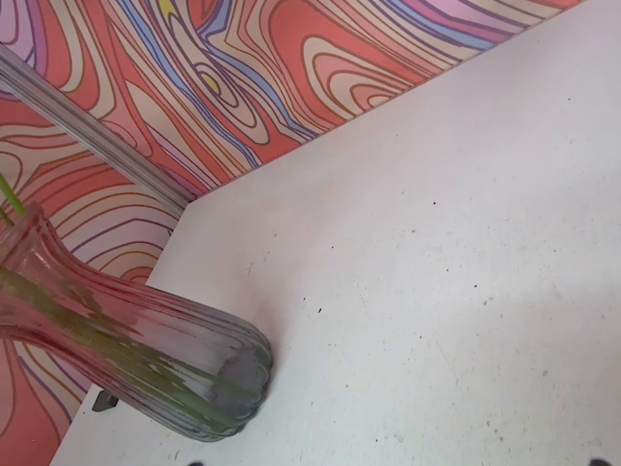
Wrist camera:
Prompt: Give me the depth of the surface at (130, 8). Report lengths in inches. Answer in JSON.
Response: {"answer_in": 24.6}

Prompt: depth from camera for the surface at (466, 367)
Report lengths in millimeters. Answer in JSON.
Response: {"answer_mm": 255}

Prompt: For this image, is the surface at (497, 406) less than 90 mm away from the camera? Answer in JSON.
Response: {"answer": false}

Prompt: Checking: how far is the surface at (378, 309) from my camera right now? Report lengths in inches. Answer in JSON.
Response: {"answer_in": 13.4}

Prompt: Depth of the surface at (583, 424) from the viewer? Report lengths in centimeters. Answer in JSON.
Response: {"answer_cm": 18.9}

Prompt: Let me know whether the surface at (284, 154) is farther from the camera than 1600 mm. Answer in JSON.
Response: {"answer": false}

